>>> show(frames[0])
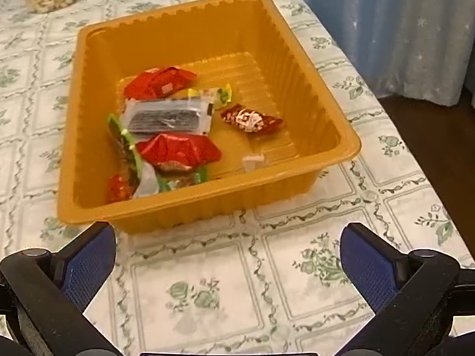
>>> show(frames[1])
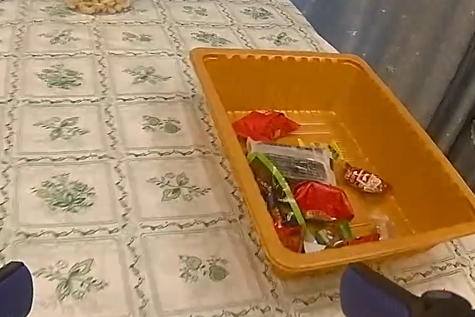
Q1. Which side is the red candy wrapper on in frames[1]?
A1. right

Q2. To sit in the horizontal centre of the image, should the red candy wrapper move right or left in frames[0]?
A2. right

